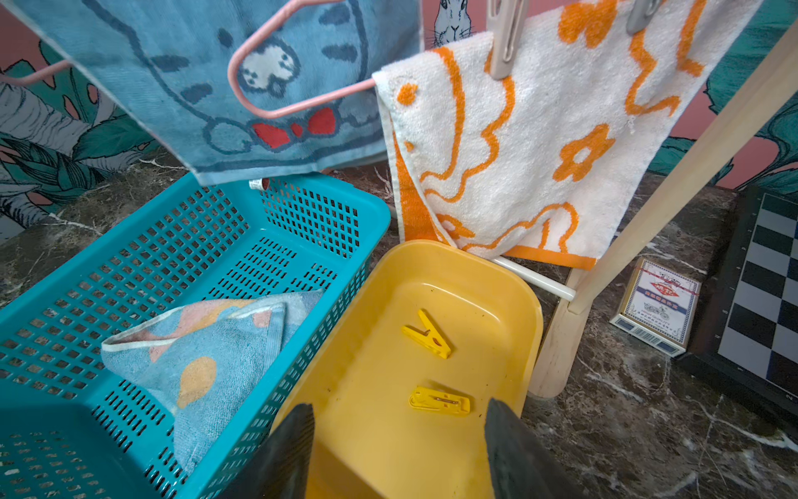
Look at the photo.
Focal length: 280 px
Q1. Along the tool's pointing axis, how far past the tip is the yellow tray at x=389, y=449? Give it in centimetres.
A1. Approx. 9.1cm

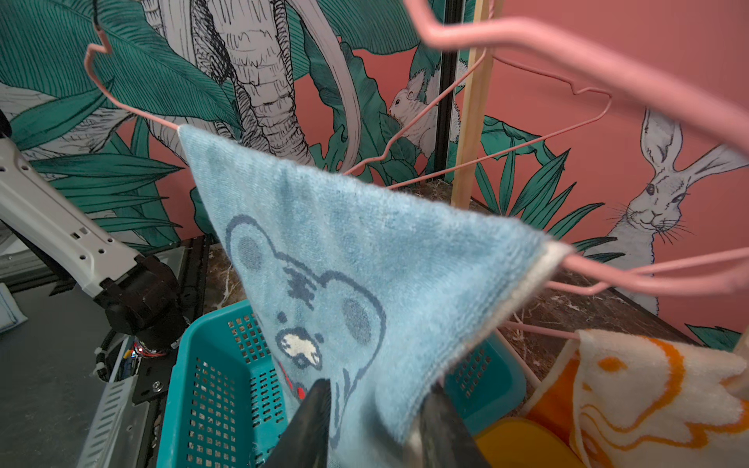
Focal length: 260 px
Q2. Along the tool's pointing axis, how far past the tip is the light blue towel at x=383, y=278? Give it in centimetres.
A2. Approx. 1.8cm

